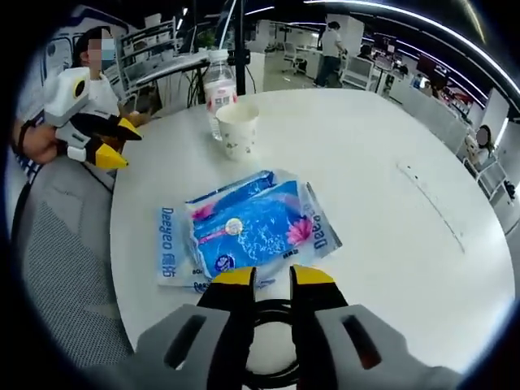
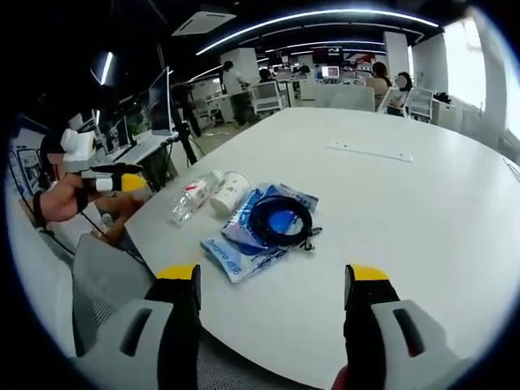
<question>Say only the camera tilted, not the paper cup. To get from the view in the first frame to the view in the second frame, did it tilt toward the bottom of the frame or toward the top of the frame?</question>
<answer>Toward the top of the frame</answer>
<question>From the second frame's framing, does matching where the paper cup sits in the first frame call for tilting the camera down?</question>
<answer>Yes</answer>
